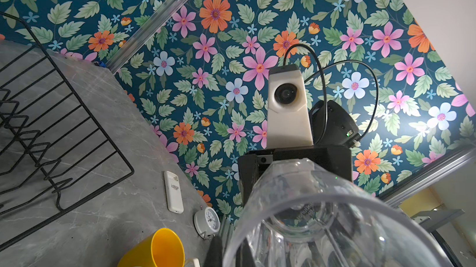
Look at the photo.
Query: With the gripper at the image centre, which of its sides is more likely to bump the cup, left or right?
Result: Left.
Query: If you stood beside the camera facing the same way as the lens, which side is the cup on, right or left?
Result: Left.
